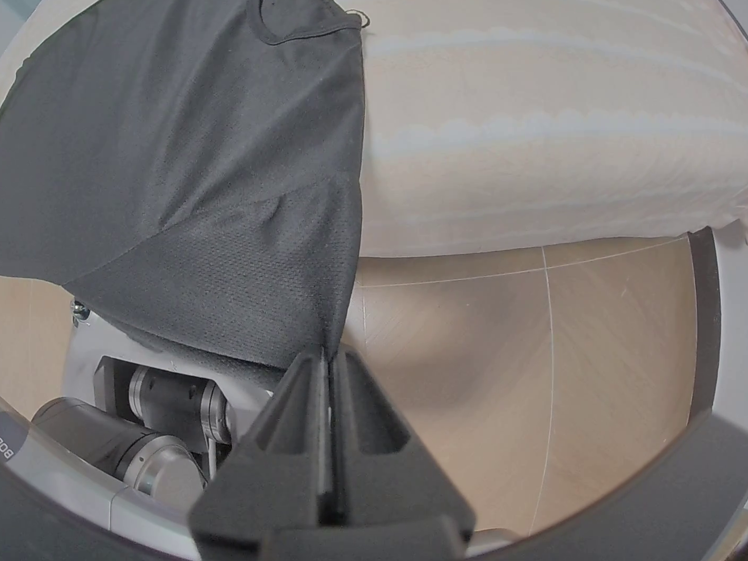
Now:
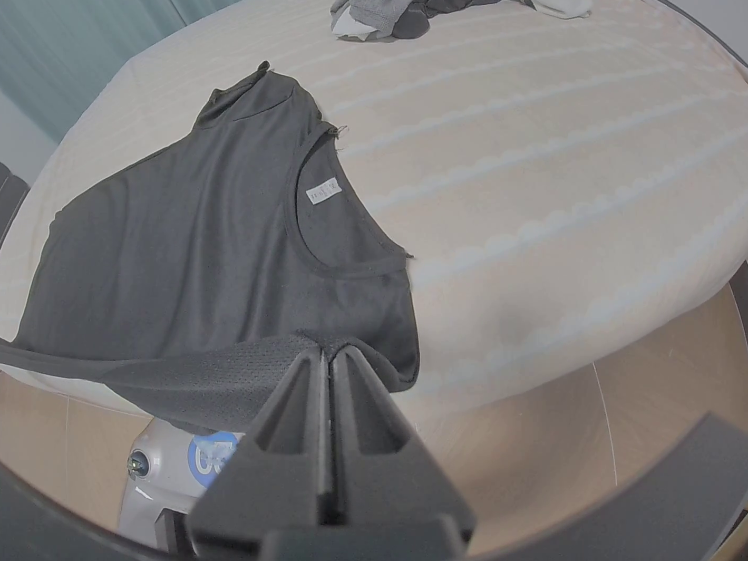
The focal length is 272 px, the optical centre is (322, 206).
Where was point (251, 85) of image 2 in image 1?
out of view
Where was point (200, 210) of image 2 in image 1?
[165, 12]
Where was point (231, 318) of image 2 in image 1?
[174, 88]
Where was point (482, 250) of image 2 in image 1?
[447, 37]
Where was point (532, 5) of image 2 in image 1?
out of view
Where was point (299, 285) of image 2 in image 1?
[249, 53]
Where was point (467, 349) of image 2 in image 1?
[420, 116]
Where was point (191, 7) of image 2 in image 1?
out of view
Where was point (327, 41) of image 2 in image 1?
out of view
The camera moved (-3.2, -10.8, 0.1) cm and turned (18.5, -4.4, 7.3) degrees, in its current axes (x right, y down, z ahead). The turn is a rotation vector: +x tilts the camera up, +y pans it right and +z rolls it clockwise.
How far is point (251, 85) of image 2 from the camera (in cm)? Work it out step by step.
Match in image 1: out of view, so can't triangulate
Depth by eye ≈ 42.1 cm
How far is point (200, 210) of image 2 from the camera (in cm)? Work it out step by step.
Match in image 1: (165, 12)
Lens distortion: too large to triangulate
Depth by eye ≈ 29.7 cm
